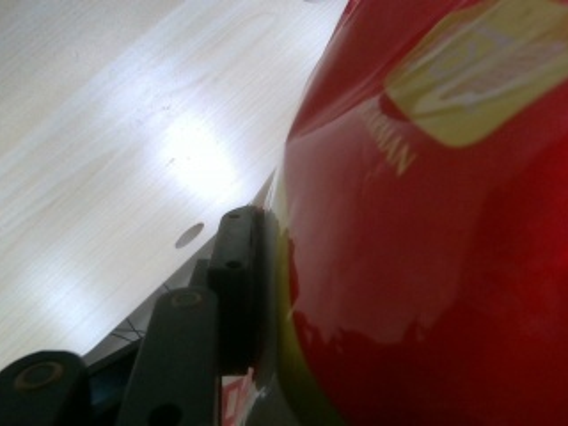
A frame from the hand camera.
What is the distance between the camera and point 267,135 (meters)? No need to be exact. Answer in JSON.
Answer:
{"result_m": 0.49}
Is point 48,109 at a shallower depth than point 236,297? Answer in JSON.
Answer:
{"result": false}
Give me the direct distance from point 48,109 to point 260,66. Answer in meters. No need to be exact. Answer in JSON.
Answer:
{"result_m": 0.19}
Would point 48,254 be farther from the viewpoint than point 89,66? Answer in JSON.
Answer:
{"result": true}
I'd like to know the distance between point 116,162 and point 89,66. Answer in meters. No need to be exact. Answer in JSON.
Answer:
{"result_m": 0.10}
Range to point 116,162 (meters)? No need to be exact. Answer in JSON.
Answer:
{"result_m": 0.30}
